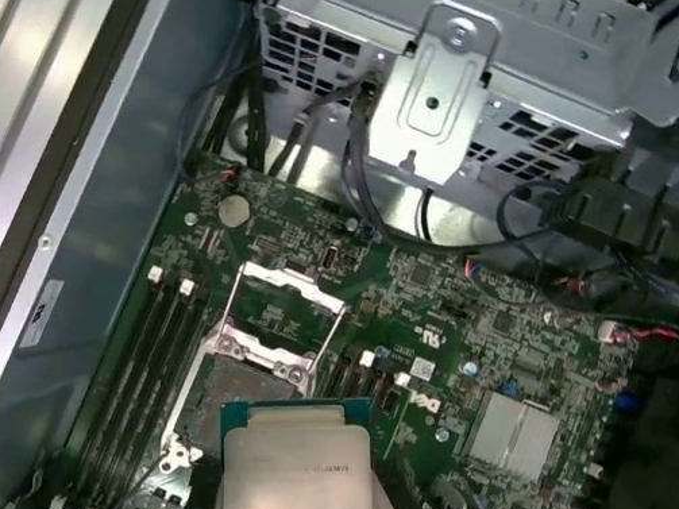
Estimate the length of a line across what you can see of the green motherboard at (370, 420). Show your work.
Physical size ≈ 29.8 cm
Edge pixels: (120, 318), (571, 503)
Apparent size = √((571 − 120)² + (503 − 318)²) = 487 px
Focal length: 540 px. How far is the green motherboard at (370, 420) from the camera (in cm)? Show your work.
Distance = focal length × physical size ÷ apparent size = 540 × 29.8 ÷ 487 = 33.0 cm
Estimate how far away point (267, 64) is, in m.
0.335
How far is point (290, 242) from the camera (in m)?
0.336
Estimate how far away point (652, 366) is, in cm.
31.2
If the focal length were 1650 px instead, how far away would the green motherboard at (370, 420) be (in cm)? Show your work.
Distance = focal length × physical size ÷ apparent size = 1650 × 29.8 ÷ 487 = 101.0 cm
